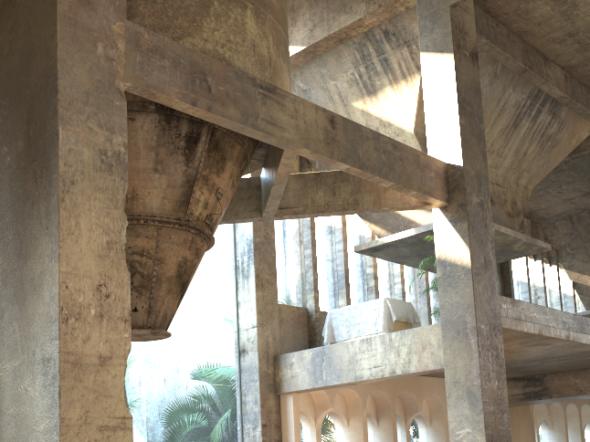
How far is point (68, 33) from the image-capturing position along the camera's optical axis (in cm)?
678

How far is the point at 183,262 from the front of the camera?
10.0 m

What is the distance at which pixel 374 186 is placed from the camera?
483 inches

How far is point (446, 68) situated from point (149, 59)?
223 inches

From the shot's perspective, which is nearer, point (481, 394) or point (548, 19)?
point (481, 394)

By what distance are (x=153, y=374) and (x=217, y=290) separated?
362 inches

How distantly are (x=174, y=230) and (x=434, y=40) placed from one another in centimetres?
558

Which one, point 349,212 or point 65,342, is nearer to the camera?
point 65,342

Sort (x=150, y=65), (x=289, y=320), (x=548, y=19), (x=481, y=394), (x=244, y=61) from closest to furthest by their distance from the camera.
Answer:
(x=150, y=65), (x=244, y=61), (x=481, y=394), (x=548, y=19), (x=289, y=320)

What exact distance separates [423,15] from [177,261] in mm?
6021

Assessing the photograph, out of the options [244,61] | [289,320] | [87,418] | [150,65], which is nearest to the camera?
[87,418]

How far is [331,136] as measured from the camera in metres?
10.4

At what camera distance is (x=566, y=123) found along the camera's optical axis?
691 inches

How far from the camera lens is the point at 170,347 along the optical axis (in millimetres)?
56870

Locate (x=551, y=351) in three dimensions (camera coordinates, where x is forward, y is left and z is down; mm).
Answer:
(14534, -4758, 2382)

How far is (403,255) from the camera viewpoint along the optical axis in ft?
54.0

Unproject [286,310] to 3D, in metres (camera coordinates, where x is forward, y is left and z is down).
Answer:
(15.37, 0.17, 1.72)

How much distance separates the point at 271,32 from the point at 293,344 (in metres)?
6.77

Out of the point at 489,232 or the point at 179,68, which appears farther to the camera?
the point at 489,232

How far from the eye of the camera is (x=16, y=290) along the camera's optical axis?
6532 mm

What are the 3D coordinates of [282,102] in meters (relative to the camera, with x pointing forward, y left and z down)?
(9.87, 0.14, -1.37)

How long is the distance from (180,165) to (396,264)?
9300 millimetres

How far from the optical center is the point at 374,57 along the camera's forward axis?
14710mm
